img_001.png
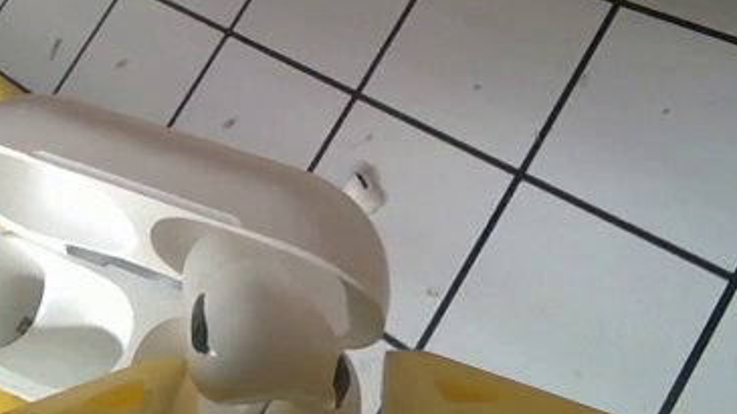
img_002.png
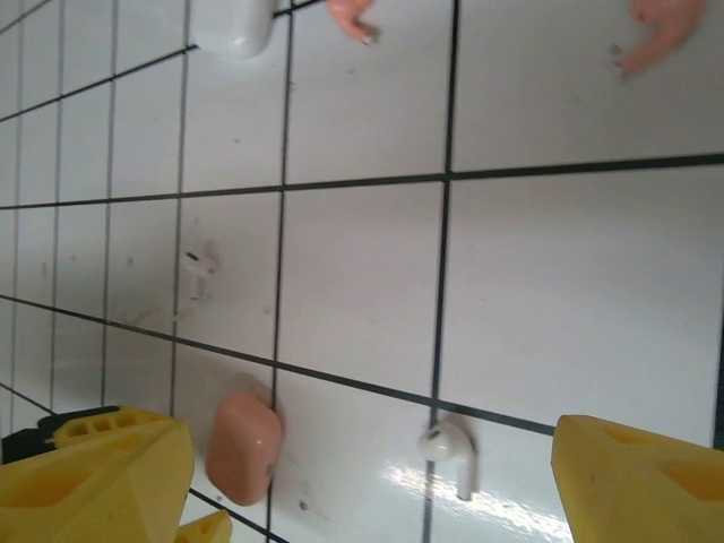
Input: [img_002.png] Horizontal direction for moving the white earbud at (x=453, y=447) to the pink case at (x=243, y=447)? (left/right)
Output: left
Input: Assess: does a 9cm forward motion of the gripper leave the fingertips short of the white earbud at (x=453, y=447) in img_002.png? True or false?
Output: false
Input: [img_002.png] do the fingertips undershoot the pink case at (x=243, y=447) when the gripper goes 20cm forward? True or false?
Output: false
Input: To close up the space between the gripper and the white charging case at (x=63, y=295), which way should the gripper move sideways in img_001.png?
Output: left
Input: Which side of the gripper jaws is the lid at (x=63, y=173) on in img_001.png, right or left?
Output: left
